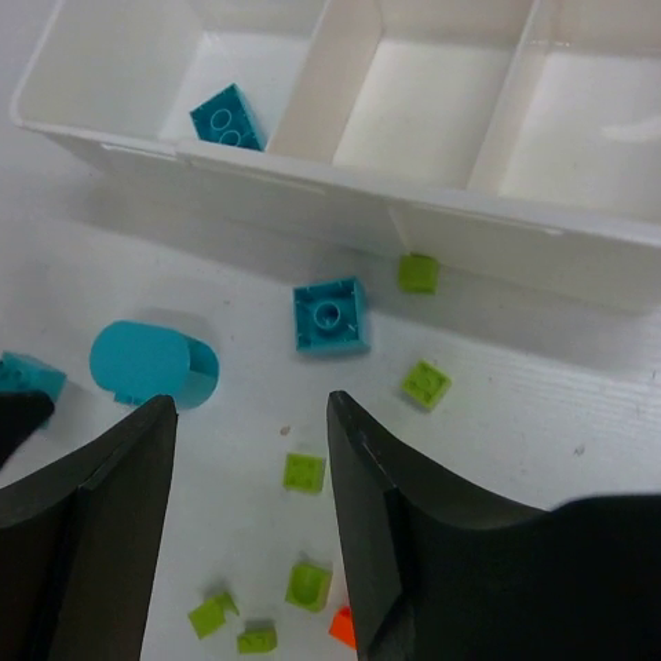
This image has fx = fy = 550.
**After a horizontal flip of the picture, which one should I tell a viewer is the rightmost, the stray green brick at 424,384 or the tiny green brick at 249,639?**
The tiny green brick.

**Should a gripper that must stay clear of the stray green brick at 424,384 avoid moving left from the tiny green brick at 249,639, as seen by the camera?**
No.

